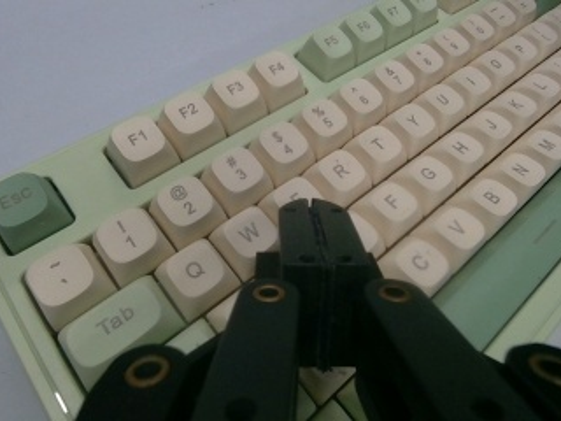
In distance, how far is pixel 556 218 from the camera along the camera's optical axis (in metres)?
0.125

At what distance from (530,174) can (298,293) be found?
108mm

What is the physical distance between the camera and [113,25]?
0.211m

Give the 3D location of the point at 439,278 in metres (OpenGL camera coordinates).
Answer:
(0.045, -0.019, -0.110)

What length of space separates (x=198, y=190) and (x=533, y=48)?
16.5cm

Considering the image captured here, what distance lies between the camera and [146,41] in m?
0.206

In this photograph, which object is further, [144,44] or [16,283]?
[144,44]

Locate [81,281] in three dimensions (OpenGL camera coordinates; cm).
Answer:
(-5.2, -1.8, -9.7)

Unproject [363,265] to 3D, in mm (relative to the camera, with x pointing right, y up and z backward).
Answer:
(16, -11, -74)

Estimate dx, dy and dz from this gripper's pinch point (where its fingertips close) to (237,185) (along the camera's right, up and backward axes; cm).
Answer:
(-2.0, 1.5, -0.3)

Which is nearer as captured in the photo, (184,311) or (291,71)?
(184,311)

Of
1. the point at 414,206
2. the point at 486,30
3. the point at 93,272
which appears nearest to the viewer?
the point at 93,272

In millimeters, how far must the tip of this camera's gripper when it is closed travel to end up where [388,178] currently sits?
42

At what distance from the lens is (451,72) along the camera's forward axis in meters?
0.163

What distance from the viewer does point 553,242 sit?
0.397ft

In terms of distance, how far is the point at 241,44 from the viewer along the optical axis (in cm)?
20.9

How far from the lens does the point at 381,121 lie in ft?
0.464

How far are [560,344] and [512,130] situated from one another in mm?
78

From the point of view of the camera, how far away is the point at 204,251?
107mm

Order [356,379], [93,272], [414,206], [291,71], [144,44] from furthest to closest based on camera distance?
[144,44] → [291,71] → [414,206] → [93,272] → [356,379]

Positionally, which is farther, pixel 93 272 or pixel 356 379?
pixel 93 272

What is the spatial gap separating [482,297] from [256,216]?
69 millimetres

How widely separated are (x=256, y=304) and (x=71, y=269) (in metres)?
0.059

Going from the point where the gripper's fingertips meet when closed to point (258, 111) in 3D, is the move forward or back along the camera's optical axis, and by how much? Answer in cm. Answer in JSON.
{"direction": "forward", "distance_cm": 2.4}

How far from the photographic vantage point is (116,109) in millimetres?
177

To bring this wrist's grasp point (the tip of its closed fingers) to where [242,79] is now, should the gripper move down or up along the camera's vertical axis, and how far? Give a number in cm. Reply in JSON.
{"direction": "up", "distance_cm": 5.4}

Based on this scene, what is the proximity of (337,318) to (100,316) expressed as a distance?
0.197 ft
